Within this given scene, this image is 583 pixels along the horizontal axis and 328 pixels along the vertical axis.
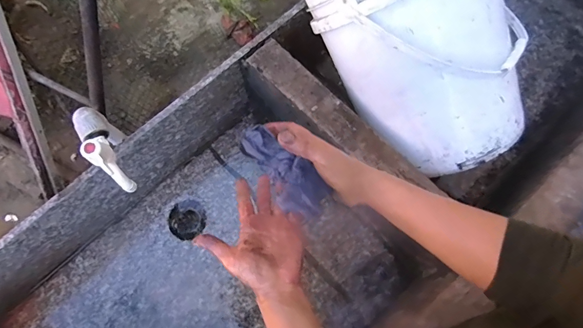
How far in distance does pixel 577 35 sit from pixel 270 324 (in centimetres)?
104.9

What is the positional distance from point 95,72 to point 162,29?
32.22 inches

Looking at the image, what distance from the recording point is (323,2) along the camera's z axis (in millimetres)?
549

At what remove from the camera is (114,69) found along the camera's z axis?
1687 millimetres

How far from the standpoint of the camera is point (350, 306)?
0.694 m

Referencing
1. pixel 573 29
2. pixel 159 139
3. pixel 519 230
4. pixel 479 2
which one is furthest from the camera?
pixel 573 29

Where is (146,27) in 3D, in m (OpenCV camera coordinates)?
(-0.734, -0.686, 1.801)

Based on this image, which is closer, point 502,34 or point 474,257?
point 474,257

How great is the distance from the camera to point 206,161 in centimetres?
81.5

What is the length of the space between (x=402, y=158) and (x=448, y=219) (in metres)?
0.242

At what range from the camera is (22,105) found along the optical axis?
49.58 inches

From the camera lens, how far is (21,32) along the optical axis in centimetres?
164.9

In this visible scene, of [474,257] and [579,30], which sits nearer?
[474,257]

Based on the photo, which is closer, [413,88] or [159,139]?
[413,88]

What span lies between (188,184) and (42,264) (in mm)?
317

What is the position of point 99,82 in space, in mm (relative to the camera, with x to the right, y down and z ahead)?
(-609, -258, 1120)

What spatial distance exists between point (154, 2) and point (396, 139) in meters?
1.701

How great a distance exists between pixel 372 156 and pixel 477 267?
0.268 m

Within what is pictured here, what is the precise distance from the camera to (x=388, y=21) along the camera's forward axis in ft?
1.633

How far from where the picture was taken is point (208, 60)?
5.662 ft

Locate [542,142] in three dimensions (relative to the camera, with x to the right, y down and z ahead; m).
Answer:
(0.555, -0.046, 0.799)

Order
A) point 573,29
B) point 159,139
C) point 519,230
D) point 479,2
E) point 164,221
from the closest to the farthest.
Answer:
point 519,230
point 479,2
point 159,139
point 164,221
point 573,29

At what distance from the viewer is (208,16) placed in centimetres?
178.9
